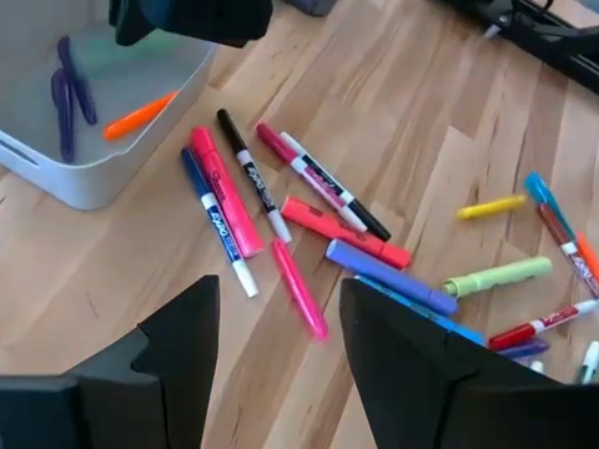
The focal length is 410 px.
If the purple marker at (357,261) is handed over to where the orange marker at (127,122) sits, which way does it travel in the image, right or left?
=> left
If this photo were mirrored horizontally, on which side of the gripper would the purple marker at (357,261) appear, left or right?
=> left
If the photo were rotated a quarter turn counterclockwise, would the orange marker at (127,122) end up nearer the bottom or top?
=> bottom
